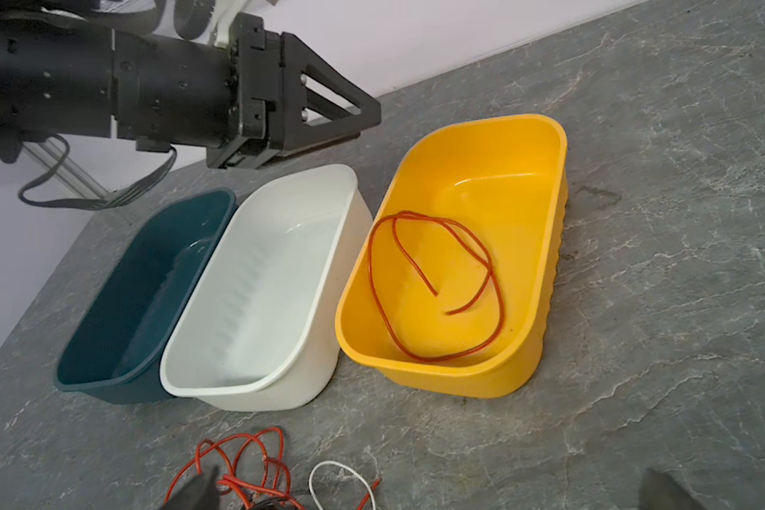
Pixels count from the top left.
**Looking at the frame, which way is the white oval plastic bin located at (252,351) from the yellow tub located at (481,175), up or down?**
Down

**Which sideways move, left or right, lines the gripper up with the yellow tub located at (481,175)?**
Right

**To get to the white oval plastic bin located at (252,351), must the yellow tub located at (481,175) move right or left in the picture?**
Left

